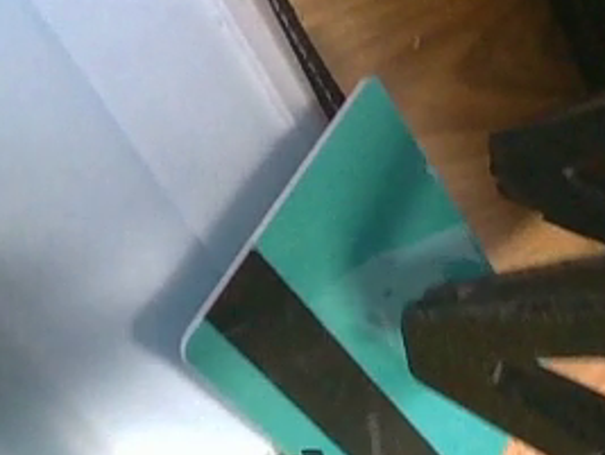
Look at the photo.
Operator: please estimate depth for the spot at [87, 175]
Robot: 0.120m
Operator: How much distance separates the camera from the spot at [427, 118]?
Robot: 0.175m
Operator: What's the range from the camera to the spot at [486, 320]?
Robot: 0.121m
